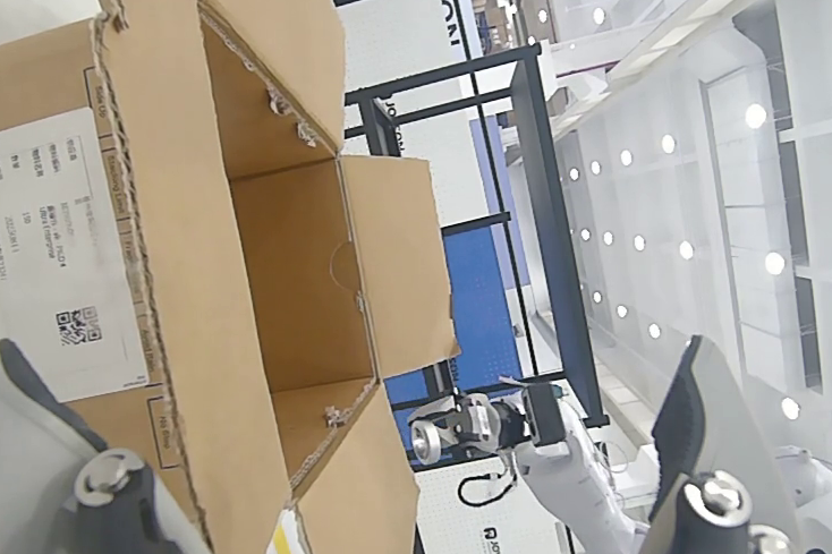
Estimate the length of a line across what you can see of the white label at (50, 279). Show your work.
Physical size ≈ 12.7 cm
Opposite edges: (19, 126), (76, 399)
Size in the image = sqrt((76 - 19)^2 + (399 - 126)^2) = 279 px
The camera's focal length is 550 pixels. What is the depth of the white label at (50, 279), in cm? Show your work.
Distance = focal length * physical size / size in the image = 550 * 12.7 / 279 = 25.0 cm
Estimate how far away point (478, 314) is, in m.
3.325
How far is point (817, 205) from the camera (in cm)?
456.5
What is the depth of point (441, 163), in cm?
315.8
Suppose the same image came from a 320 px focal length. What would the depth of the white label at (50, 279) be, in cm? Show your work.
Distance = focal length * physical size / size in the image = 320 * 12.7 / 279 = 14.6 cm
